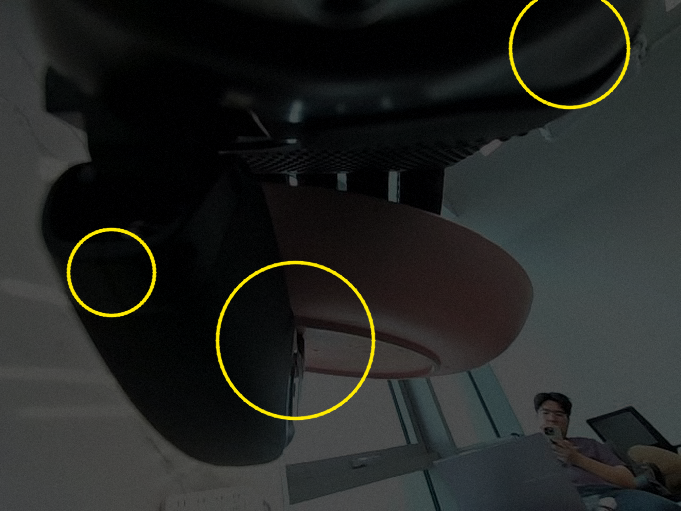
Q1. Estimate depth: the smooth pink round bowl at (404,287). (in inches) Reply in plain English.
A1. The camera is separated from the smooth pink round bowl at (404,287) by 3 inches.

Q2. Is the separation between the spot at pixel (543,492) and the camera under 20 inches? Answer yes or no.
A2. No

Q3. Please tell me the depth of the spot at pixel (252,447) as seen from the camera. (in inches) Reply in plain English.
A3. The spot at pixel (252,447) is at a depth of 3 inches.

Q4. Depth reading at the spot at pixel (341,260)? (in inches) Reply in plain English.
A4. In camera coordinates, the spot at pixel (341,260) has a depth of 3 inches.

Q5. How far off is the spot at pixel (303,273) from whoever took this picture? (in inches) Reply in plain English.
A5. The distance between the lens and the spot at pixel (303,273) is 3 inches.

